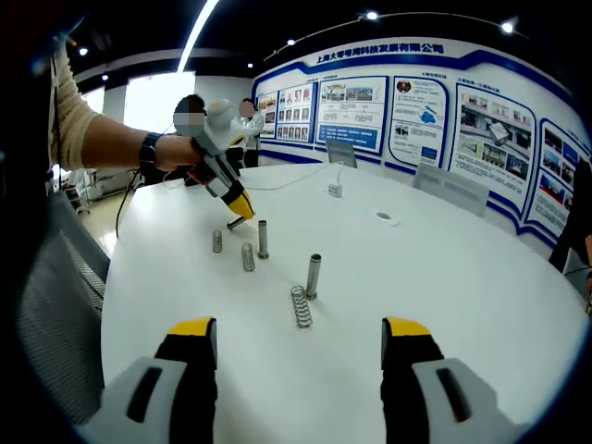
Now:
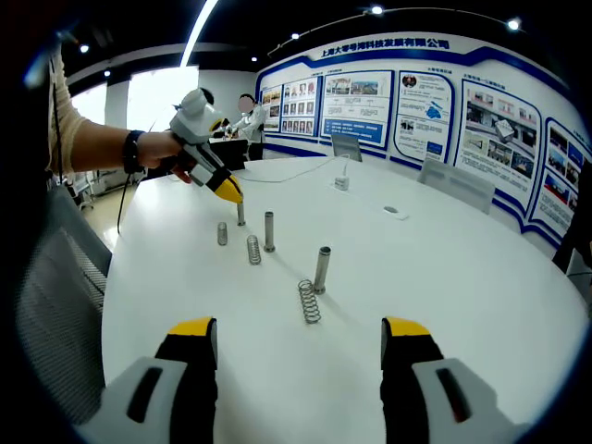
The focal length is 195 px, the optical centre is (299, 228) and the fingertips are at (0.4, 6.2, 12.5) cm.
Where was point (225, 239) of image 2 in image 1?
[219, 247]
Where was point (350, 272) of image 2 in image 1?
[341, 278]
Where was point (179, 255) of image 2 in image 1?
[176, 261]
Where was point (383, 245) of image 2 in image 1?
[375, 251]
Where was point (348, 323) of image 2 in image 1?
[340, 327]
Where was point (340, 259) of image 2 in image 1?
[333, 265]
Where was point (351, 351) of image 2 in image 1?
[345, 355]
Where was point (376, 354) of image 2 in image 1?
[368, 357]
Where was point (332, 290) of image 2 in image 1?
[323, 296]
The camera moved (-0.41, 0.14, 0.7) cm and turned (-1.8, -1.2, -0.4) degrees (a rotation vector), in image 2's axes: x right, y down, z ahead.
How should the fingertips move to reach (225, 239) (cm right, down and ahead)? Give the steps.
In image 1: (219, 247)
Lens distortion: small
With the camera's turn undone = (219, 247) rotated by (1.8, 1.2, 0.4) degrees = (224, 240)
Shift in x = 224 - 225 = -1 px, too small to triangulate
Depth by eye ~ 28.6 cm
Right of the camera ~ -11.5 cm
Down from the camera ~ 1.7 cm
From the fingertips = (right, down, depth) - fingertips = (-11.5, 1.7, 28.6) - (0.4, 6.2, 12.5) = (-11.9, -4.5, 16.1) cm
If I closed now, would that point be between the fingertips? no
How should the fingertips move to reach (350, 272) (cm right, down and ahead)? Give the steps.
In image 1: (341, 278)
Lens distortion: small
With the camera's turn undone = (341, 278) rotated by (1.8, 1.2, 0.4) degrees = (345, 272)
Shift in x = 345 - 350 = -5 px, too small to triangulate
Depth by eye ~ 24.7 cm
Right of the camera ~ 6.7 cm
Down from the camera ~ 5.7 cm
From the fingertips = (right, down, depth) - fingertips = (6.7, 5.7, 24.7) - (0.4, 6.2, 12.5) = (6.3, -0.5, 12.2) cm
If I closed now, would that point be between the fingertips? no
